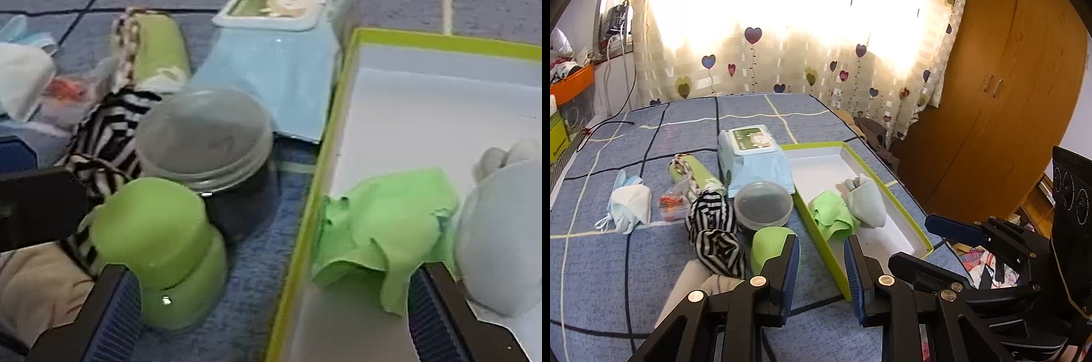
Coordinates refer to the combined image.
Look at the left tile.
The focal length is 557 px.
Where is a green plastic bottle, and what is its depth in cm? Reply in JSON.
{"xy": [165, 240], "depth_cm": 22.9}
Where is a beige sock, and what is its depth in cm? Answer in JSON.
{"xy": [43, 285], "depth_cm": 23.2}
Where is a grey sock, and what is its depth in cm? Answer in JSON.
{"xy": [517, 232], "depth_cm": 23.2}
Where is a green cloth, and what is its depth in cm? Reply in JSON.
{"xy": [386, 222], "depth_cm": 27.0}
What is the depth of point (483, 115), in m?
0.351
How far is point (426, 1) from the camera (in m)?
0.472
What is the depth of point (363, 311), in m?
0.255
